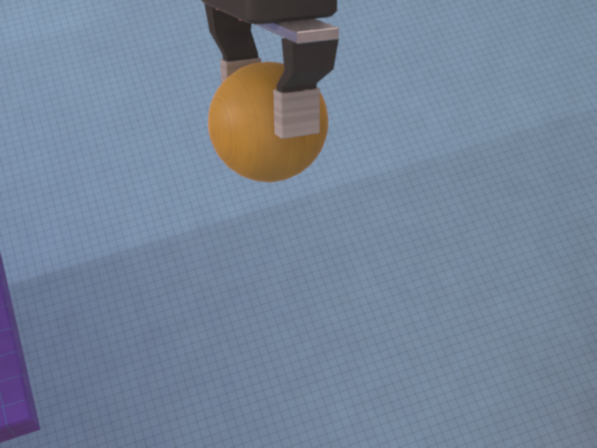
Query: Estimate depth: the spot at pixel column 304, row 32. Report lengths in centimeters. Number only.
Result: 47.5
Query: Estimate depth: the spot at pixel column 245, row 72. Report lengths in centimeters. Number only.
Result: 53.9
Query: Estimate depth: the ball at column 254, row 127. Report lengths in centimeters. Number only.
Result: 52.5
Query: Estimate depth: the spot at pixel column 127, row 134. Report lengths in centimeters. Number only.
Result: 159.1
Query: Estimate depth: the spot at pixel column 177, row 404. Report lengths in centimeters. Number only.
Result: 137.3
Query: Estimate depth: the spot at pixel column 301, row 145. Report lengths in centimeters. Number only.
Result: 53.4
